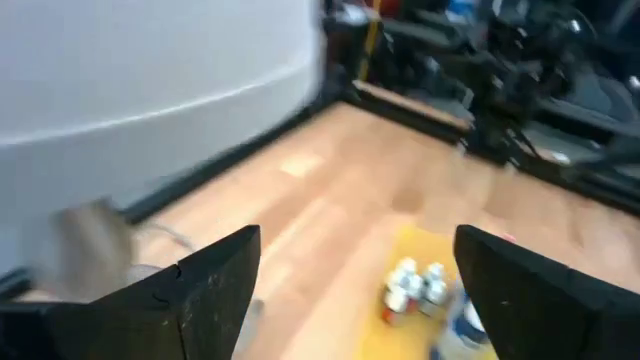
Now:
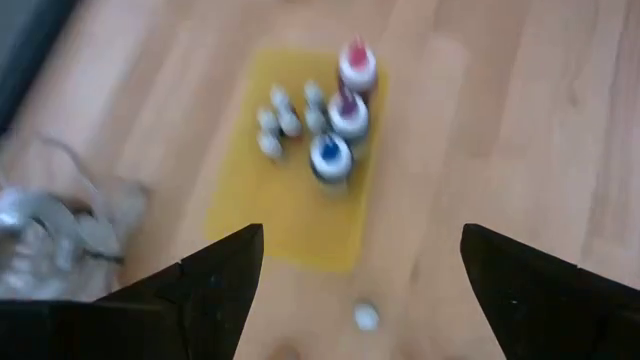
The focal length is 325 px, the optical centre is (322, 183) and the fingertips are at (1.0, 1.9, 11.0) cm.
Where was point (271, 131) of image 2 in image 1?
[405, 291]
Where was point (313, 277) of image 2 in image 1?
out of view
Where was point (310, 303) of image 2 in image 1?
out of view
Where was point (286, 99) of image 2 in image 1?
[415, 272]
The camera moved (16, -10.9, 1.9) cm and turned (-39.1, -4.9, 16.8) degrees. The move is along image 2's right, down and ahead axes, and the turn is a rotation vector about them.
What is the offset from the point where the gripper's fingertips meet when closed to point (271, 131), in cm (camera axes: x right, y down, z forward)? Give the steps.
In image 1: (405, 291)
Lens distortion: small
With the camera's turn undone = (405, 291) rotated by (39.1, 4.9, -16.8) degrees = (435, 27)
Shift in x = 435 - 271 = 164 px
Pixels from centre = 435 - 322 = 113 px
Depth = (focal length * move right - pixels from centre * move ahead) / shift = (325 * 16 - 113 * 1.9) / 164 = (5200 - 214.7) / 164 = 4985.3 / 164 = 30.4 cm
Right of the camera = (x - centre x) * depth / focal length = (271 - 322) * 30.4 / 325 = -4.8 cm
Down from the camera = (y - centre y) * depth / focal length = (131 - 183) * 30.4 / 325 = -4.9 cm
Offset = (right, down, depth) - fingertips = (-4.8, -4.9, 30.4) - (1.0, 1.9, 11.0) = (-5.8, -6.8, 19.4) cm
Between the fingers? no
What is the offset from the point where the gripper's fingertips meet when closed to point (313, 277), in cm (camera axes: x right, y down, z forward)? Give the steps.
In image 1: out of view, so can't triangulate
Estimated depth: about 30.9 cm
Right of the camera = (x - centre x) * depth / focal length = (313 - 322) * 30.9 / 325 = -0.9 cm
Down from the camera = (y - centre y) * depth / focal length = (277 - 183) * 30.9 / 325 = 8.9 cm
Offset = (right, down, depth) - fingertips = (-0.9, 8.9, 30.9) - (1.0, 1.9, 11.0) = (-1.9, 7.0, 19.9) cm
Between the fingers? no
